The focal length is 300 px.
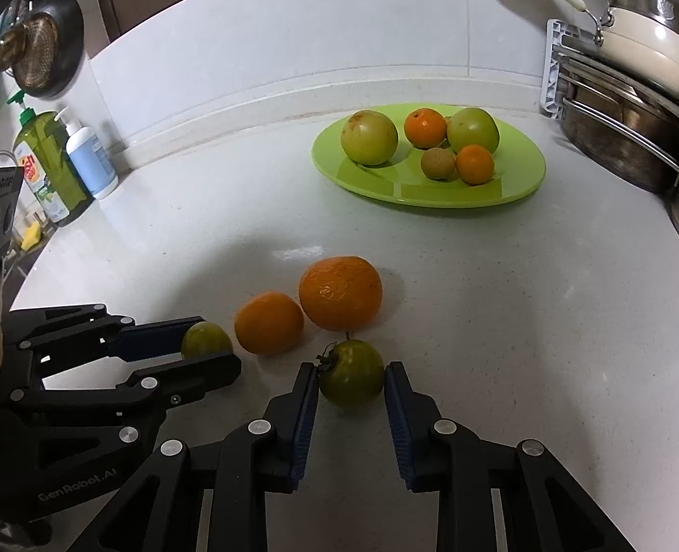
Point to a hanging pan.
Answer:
(42, 54)

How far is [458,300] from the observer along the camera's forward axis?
15.5cm

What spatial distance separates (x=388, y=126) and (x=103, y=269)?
0.308 meters

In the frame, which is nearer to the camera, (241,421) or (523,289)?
(241,421)

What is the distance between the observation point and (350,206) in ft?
0.733

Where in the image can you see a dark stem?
[327,357]

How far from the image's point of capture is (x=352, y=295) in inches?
5.18

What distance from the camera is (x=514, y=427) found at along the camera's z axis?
10.5 cm

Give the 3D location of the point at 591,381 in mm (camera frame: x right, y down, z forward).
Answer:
(132, 54, 107)

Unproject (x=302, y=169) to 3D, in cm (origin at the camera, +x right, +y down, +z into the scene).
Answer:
(-3.6, -10.4, 27.5)

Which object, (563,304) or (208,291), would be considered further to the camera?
(208,291)

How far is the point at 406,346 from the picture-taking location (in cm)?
14.3

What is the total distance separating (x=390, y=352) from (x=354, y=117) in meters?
0.187

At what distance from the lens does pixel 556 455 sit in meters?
0.090

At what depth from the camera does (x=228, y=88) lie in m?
0.355

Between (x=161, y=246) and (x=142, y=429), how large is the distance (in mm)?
207

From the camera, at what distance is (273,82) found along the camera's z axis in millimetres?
356

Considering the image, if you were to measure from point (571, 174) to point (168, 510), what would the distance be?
0.366 metres

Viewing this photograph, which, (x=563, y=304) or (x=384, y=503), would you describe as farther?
(x=563, y=304)
